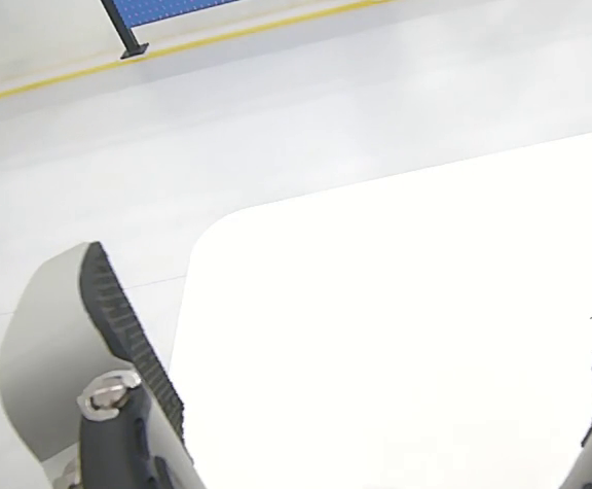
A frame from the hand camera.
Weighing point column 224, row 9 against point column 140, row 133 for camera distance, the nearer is point column 140, row 133.
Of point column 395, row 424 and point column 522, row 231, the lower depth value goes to point column 395, row 424.
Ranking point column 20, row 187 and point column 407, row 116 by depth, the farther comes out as point column 20, row 187.
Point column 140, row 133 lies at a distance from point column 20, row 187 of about 1.7 ft.
